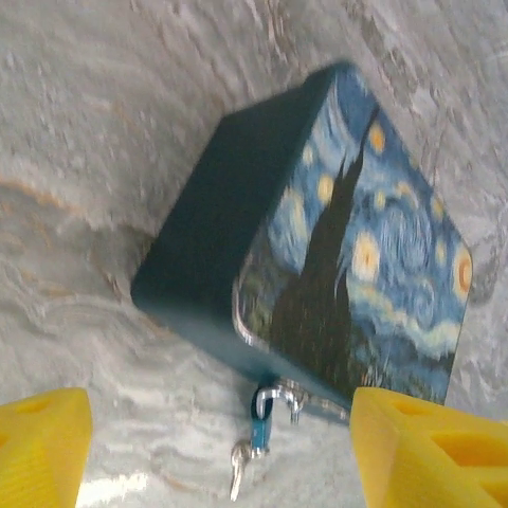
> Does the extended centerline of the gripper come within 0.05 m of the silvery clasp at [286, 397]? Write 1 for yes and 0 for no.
0
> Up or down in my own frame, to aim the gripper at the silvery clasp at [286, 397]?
In the gripper frame, pointing straight at the silvery clasp at [286, 397] requires the gripper to move down.
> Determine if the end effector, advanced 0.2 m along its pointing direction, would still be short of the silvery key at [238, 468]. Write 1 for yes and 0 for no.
0
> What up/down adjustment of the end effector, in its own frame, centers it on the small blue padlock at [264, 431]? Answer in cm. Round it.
The up/down move of the end effector in its own frame that lines it up with the small blue padlock at [264, 431] is 11 cm down.
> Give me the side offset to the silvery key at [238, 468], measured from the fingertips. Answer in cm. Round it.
1 cm to the right to line up with the silvery key at [238, 468].
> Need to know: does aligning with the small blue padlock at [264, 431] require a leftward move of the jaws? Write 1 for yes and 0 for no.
0
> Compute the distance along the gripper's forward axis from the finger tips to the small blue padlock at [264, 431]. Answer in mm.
90 mm or so.
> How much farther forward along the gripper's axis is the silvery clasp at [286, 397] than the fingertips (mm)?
83 mm more.
